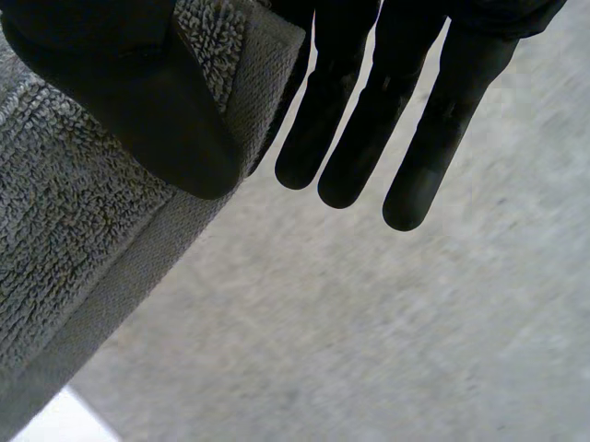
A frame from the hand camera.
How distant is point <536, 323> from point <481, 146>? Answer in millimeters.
approx 331 mm
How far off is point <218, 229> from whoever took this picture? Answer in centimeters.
Looks like 61.5 cm.
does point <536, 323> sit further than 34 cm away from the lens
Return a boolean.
true
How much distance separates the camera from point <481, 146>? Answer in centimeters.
Around 58.3 cm.
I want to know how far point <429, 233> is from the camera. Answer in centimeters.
Approximately 61.1 cm.
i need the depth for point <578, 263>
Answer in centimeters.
The depth is 61.6 cm.
